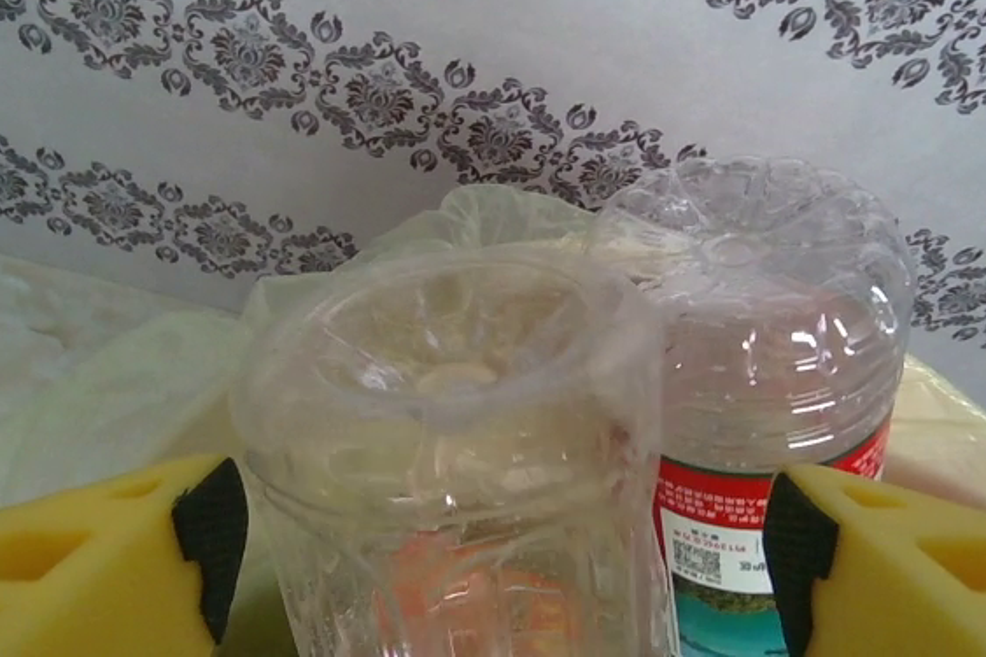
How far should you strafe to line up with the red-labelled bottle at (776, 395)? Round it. 5 centimeters to the right, roughly.
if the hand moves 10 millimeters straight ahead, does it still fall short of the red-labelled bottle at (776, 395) Yes
